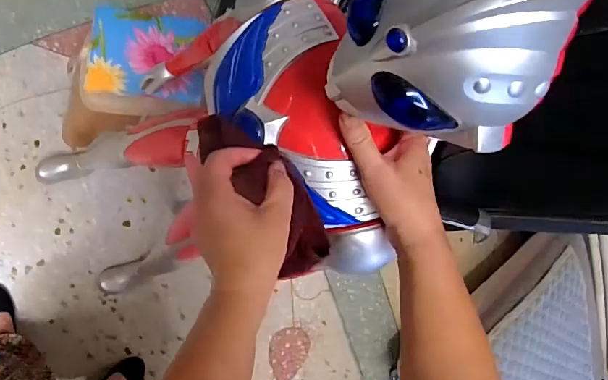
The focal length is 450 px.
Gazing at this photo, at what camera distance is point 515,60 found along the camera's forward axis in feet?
0.701

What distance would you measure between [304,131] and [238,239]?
10.9 cm

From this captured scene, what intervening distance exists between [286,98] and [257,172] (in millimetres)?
69

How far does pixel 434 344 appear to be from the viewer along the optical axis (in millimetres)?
291

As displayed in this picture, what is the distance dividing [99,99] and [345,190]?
0.650 meters

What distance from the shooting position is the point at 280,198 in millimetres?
328

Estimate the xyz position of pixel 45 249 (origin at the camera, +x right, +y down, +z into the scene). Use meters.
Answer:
(-0.608, 0.133, 0.920)

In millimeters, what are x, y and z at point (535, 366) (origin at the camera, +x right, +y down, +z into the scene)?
(795, 547, 1253)

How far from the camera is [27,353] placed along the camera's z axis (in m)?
0.733

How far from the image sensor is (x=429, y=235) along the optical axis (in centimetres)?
32.2

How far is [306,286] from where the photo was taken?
1.263m

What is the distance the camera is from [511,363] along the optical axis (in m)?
1.207

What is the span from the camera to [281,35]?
35.9 cm

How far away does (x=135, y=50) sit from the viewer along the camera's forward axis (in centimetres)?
83.6

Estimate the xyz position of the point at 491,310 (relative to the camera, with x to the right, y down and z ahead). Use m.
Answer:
(0.605, 0.357, 1.281)

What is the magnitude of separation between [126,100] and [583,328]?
5.760ft
